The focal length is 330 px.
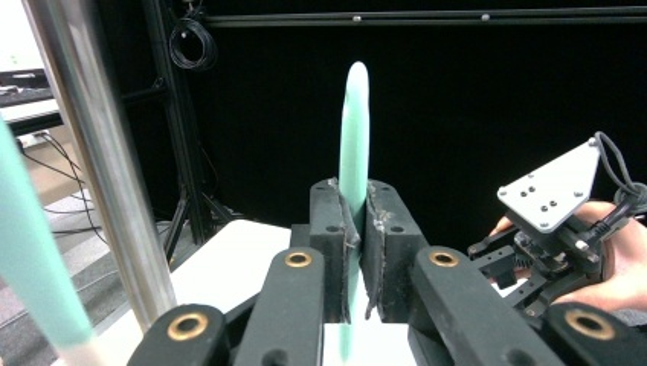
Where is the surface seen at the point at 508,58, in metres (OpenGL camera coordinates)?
(0.528, 0.355, -0.934)

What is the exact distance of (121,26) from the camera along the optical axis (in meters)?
1.124

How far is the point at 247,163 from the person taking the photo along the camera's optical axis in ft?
4.729

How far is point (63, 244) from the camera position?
5.597ft

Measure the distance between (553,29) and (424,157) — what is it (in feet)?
1.614

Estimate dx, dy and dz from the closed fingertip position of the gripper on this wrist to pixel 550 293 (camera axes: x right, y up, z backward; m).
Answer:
(0.163, -0.077, -0.137)

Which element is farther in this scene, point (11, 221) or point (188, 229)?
point (188, 229)

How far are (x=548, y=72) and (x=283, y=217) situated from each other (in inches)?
43.14

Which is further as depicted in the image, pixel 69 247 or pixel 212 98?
pixel 69 247

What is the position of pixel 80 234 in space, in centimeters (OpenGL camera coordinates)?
(-132.4, -27.6, -178.8)

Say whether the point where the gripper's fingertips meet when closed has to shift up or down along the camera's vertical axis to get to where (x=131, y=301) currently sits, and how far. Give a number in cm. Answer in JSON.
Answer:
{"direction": "down", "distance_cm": 4.3}

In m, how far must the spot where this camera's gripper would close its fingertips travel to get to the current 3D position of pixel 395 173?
1.119

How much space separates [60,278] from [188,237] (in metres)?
1.777

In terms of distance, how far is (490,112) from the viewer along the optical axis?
1008mm

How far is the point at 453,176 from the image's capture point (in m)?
1.126

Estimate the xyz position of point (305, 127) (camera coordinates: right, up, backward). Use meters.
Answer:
(-0.066, 0.214, -1.263)

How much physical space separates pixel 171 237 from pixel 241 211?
1.065 feet

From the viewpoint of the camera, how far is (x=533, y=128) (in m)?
0.982

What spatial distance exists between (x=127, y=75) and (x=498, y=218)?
140.5 centimetres

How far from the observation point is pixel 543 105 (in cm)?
94.9

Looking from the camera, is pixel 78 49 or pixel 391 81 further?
pixel 391 81

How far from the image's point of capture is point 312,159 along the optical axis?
4.300 feet

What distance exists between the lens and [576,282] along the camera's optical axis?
9.73 inches

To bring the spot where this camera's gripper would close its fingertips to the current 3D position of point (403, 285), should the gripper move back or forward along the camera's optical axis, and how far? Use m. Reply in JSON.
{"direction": "back", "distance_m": 0.031}

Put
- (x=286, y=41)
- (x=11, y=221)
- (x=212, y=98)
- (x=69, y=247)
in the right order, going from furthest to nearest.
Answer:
(x=69, y=247) > (x=212, y=98) > (x=286, y=41) > (x=11, y=221)

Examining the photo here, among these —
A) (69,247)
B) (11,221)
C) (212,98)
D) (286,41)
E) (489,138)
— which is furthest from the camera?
(69,247)

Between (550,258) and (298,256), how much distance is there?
10.47 inches
